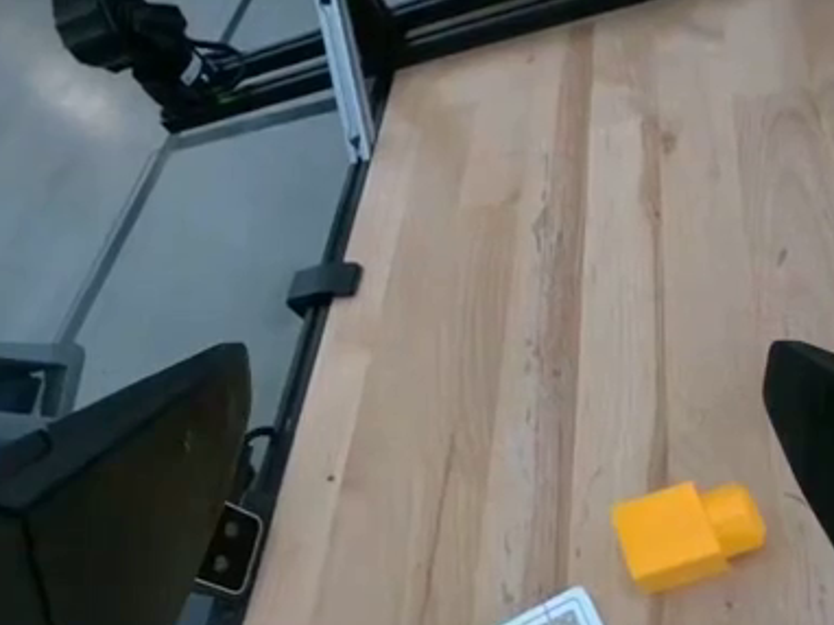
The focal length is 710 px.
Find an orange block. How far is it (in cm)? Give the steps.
Pixel: (684, 529)
Edge pixels: (625, 553), (755, 509)
Apparent size = sqrt((755 - 625)^2 + (553 - 509)^2) = 137 px
Real size: about 5.7 cm
Depth = focal length * real size / apparent size = 710 * 5.7 / 137 = 29.5 cm
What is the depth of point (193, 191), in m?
2.214
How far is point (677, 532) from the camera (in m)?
0.290
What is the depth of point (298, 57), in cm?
70.3
